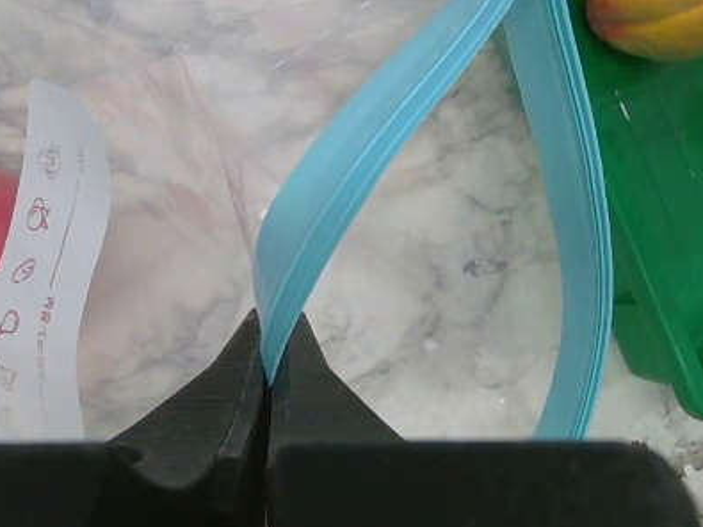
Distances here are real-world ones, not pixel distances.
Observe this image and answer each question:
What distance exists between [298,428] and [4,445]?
0.053 m

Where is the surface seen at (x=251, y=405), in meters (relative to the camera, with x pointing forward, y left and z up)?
(0.093, 0.013, -0.019)

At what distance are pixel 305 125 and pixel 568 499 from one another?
12.76 inches

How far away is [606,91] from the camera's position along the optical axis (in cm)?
39.1

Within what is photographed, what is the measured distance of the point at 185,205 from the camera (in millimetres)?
329

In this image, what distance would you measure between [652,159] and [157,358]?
28.8 centimetres

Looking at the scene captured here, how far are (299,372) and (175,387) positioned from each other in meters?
0.236

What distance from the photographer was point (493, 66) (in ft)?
1.237

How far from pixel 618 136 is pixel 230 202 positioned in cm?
21.9

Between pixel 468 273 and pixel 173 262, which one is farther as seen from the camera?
pixel 468 273

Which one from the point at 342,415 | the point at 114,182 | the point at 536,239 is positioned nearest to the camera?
the point at 342,415

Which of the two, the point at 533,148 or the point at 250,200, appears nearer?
the point at 250,200

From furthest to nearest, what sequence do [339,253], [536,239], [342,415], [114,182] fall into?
1. [536,239]
2. [339,253]
3. [114,182]
4. [342,415]

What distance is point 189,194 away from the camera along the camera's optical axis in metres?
0.329

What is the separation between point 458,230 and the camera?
36.7cm

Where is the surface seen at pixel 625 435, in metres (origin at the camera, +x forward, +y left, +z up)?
(0.387, -0.147, -0.092)

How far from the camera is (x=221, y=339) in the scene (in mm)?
332

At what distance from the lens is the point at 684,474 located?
396 mm

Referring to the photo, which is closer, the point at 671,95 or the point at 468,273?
the point at 468,273

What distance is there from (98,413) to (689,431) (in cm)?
31.4

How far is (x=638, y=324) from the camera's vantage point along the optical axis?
1.162 ft

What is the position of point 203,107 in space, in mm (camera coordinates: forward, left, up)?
(332, 72, 76)

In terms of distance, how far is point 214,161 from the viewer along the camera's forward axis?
33.2 cm
